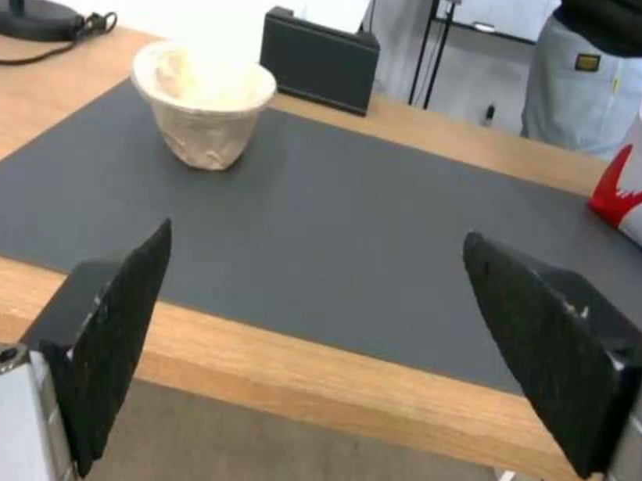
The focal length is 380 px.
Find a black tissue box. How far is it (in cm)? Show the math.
Location: (320, 64)
Endpoints: (262, 44), (374, 76)
Span in pixels = √((374 - 262)² + (76 - 44)²) = 116 px
True span ≈ 19.2 cm
Depth = focal length × true span / span in pixels = 380 × 19.2 / 116 = 62.9 cm
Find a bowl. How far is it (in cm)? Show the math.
Location: (198, 113)
Endpoints: (140, 93), (255, 122)
Span in pixels = √((255 - 140)² + (122 - 93)²) = 119 px
True span ≈ 10.8 cm
Depth = focal length × true span / span in pixels = 380 × 10.8 / 119 = 34.5 cm
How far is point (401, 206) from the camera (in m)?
0.436
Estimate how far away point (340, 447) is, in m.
1.199
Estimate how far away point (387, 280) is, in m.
0.334
